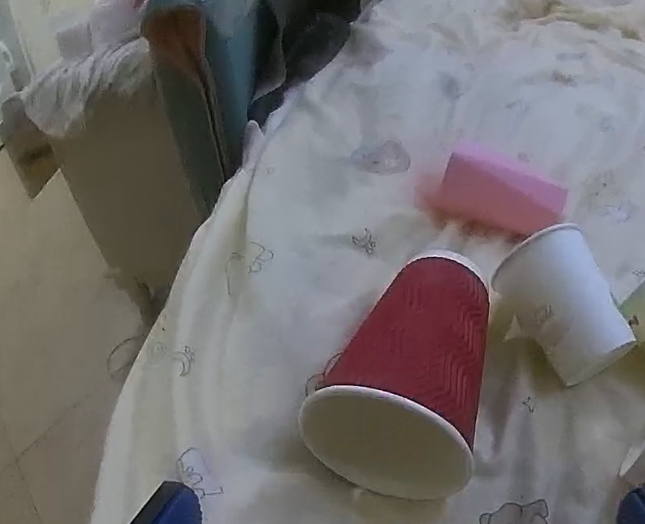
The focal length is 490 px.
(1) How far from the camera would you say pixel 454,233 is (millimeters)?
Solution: 372 millimeters or so.
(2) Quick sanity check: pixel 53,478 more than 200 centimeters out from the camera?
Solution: No
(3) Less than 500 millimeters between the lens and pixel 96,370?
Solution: No
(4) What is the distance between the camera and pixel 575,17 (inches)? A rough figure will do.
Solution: Its depth is about 35 inches.
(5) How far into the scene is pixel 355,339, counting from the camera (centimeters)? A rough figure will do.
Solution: It's roughly 24 centimeters from the lens.
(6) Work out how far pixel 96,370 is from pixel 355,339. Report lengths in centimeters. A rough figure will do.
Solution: Estimated: 97 centimeters.
